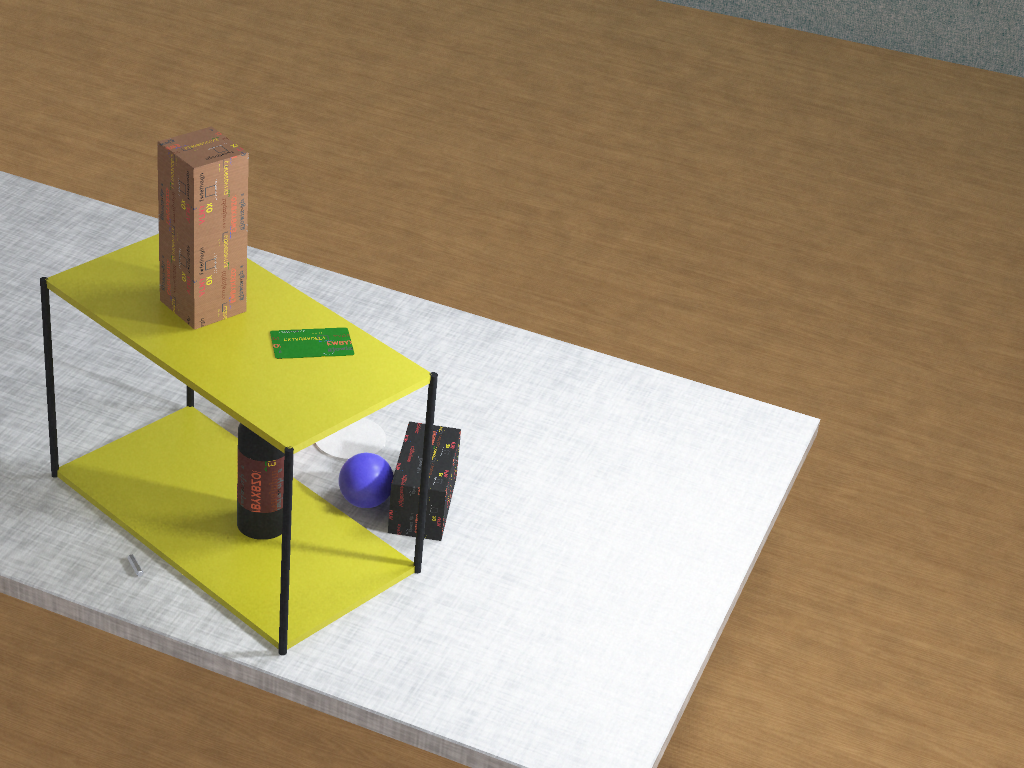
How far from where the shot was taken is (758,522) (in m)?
2.32

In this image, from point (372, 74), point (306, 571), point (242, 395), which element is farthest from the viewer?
point (372, 74)

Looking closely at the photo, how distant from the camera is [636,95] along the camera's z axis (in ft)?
16.44

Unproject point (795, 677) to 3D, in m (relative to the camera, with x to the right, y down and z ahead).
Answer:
(0.485, 0.502, 3.216)

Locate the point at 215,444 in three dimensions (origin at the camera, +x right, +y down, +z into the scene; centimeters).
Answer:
(-36.7, 7.5, 232.9)

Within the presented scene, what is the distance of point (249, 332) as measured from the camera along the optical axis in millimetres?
2058

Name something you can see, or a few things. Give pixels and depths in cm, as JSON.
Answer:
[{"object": "box", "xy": [203, 226], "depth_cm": 198.5}]

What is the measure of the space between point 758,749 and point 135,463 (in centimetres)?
126.6

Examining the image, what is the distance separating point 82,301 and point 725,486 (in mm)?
829

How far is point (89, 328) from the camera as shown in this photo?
8.291ft

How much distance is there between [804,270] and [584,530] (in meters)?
2.19

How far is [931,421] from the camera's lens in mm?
3886

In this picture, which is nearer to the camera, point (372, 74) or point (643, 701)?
point (643, 701)

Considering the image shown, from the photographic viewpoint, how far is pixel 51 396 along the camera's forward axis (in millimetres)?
2194

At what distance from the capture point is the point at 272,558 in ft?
7.10

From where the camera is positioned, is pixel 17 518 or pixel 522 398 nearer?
pixel 17 518

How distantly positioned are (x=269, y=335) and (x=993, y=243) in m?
2.87

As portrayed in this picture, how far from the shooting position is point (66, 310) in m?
2.56
